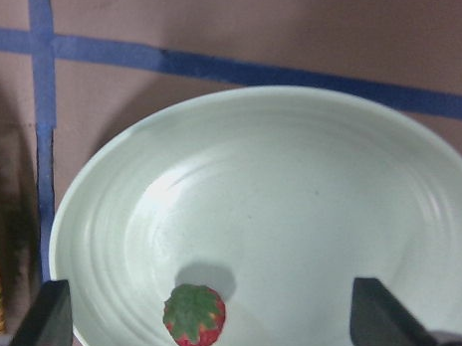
[request] Determine if the plate located at (x=273, y=194) sits right or left of the strawberry located at (x=193, y=308) in the picture.
[reply] Right.
[request] Picture-wise, is the plate located at (x=273, y=194) up or down from the strawberry located at (x=193, y=308)?
[reply] Up.
